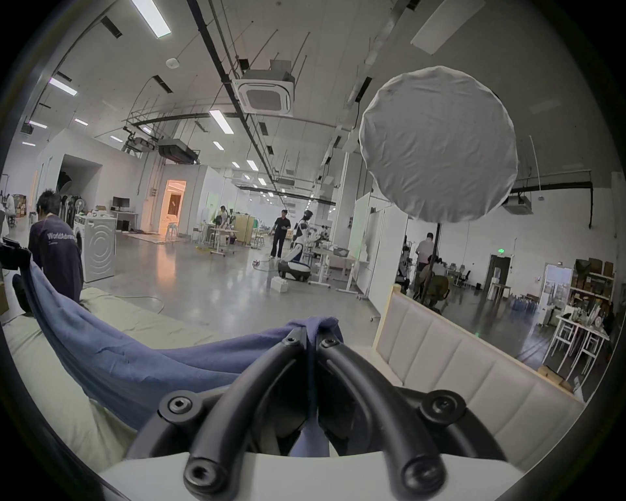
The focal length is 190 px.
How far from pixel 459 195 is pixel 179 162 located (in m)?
8.204

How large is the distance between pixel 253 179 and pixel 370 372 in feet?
26.277

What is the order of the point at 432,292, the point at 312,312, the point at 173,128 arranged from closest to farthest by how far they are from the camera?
the point at 312,312 < the point at 432,292 < the point at 173,128

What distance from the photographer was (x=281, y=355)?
0.076 meters

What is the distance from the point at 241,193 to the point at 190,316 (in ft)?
20.374

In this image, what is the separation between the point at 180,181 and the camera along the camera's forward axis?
18.635 ft

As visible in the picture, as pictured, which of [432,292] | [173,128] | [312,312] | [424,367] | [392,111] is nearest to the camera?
[424,367]

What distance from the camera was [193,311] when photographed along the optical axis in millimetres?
1741

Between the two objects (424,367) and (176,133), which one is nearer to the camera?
(424,367)

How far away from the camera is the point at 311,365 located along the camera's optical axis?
87 mm

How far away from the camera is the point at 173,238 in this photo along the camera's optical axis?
17.863 feet

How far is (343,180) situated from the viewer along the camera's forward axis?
5.758m

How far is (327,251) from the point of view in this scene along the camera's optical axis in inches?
149.43

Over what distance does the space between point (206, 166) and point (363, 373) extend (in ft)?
25.515

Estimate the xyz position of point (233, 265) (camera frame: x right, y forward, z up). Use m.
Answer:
(-1.932, 4.208, -0.358)

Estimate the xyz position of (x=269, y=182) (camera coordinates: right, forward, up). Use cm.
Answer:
(-180.3, 712.3, 279.7)

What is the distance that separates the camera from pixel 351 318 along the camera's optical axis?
2.489 m

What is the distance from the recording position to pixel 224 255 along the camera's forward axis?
16.262 ft

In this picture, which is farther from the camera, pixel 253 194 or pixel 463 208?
pixel 253 194

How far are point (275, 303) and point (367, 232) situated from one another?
2621 millimetres

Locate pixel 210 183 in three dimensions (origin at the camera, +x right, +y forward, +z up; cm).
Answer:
(-402.0, 621.3, 261.5)

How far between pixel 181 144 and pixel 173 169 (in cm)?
133.5

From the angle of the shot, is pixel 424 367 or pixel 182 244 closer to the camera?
pixel 424 367
